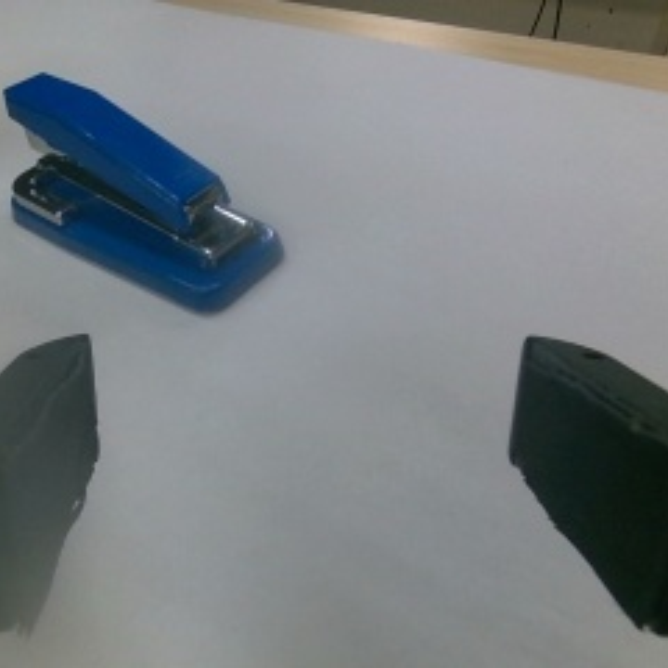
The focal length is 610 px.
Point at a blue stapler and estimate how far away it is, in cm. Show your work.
Location: (118, 196)
Opposite edges: (97, 259), (162, 139)
Span in pixels = √((162 - 97)² + (259 - 139)²) = 136 px
Real span ≈ 5.5 cm
Distance from the camera = focal length × real span / span in pixels = 610 × 5.5 / 136 = 24.7 cm
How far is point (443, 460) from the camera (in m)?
0.175
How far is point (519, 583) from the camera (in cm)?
14.9
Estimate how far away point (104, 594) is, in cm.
15.7
